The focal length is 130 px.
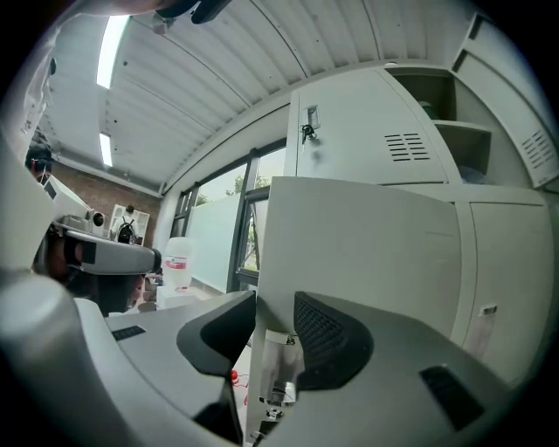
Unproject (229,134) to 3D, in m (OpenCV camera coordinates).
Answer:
(-0.623, -1.202, 1.487)

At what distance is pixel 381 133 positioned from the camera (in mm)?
175

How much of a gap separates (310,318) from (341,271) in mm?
46

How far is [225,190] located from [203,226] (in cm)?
70.2

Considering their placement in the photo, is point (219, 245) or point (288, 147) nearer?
point (288, 147)

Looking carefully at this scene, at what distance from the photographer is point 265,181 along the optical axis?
59.39 inches

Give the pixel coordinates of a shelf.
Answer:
(453, 126)

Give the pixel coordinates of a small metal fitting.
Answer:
(290,340)

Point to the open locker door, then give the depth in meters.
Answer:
(368, 244), 0.103 meters

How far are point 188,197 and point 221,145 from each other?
1.88 metres

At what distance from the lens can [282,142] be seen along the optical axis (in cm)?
143.1

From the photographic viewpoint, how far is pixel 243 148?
64.93 inches

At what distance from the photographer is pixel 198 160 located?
203.2 cm

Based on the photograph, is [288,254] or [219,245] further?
[219,245]

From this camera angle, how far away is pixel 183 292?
1.01 meters

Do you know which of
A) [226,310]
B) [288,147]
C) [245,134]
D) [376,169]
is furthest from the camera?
[245,134]

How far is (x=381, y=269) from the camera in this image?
9.7 cm

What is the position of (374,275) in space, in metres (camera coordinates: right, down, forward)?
(0.086, 0.044, 0.097)

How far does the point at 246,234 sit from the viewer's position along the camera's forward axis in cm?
146.9

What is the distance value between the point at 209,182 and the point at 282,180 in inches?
109.71
